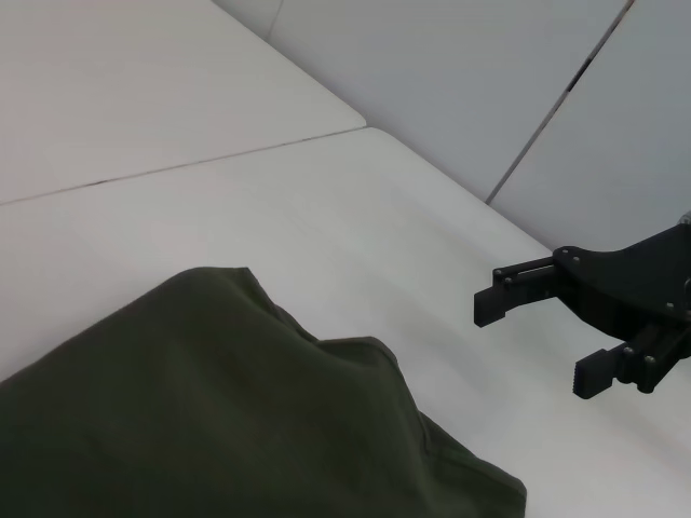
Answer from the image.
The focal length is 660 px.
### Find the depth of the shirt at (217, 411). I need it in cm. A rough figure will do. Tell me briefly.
Roughly 35 cm.

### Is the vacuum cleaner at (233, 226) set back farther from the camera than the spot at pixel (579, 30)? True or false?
I don't see any vacuum cleaner in this image.

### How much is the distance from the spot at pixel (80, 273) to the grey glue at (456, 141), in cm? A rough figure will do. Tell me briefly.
I don't see the grey glue anywhere in the frame.

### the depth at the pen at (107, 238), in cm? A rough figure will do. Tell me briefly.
This photo doesn't show any pen.

